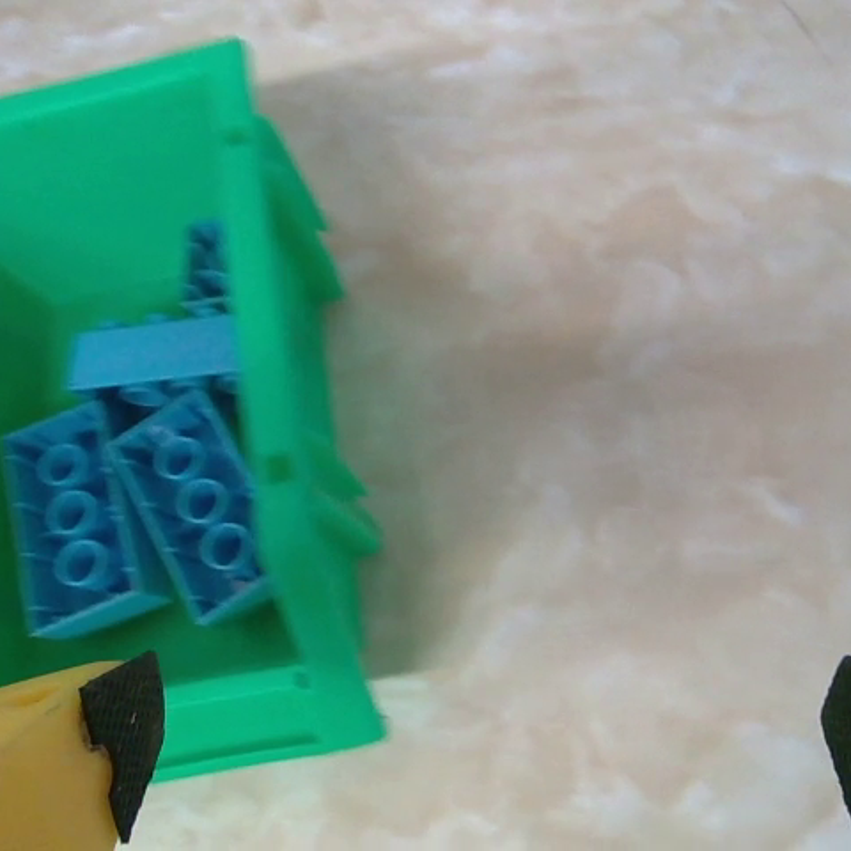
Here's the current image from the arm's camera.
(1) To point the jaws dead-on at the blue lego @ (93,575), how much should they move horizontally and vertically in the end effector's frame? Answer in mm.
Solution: 110 millimetres left; 47 millimetres down
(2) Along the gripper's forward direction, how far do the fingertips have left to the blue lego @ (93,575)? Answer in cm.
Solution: About 8.8 centimetres
